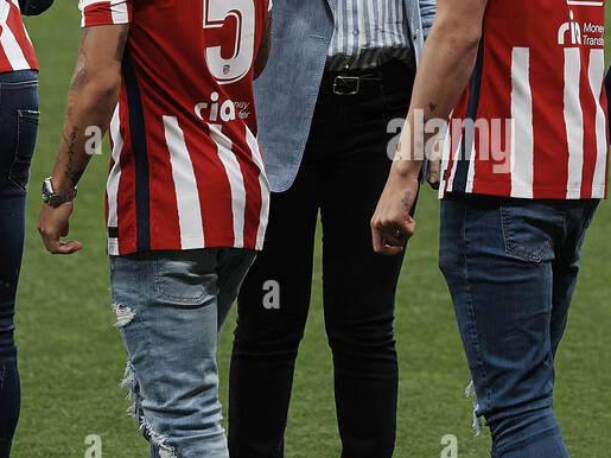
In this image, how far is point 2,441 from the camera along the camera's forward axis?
25.7 ft

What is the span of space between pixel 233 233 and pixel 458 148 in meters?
0.50

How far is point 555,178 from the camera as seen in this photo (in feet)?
21.3

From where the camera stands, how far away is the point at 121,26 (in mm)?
6496

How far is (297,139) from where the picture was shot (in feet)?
25.5

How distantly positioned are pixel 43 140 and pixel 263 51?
9.88 meters

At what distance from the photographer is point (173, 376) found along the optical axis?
6666 mm

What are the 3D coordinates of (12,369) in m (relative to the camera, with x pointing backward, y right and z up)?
(-7.82, -0.63, -0.30)

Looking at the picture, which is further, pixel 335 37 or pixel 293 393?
pixel 293 393

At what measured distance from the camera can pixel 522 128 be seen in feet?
21.3

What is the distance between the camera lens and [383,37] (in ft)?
26.1

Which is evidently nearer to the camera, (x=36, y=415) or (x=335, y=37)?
(x=335, y=37)

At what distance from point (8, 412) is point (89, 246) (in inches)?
244

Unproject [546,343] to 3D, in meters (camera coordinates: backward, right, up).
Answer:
(-6.58, 0.44, -0.21)

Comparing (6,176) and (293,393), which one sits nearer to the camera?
(6,176)

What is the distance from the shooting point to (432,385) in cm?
1120

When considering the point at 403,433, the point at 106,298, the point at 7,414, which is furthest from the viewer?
the point at 106,298

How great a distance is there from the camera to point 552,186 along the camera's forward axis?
21.3ft

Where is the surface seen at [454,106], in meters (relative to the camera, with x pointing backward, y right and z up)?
(-6.49, 0.27, 0.22)

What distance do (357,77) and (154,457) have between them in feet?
3.71

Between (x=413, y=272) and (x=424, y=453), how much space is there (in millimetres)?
3658

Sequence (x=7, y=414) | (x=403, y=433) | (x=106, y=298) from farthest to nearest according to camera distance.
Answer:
(x=106, y=298) > (x=403, y=433) > (x=7, y=414)

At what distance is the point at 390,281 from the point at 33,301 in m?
4.75
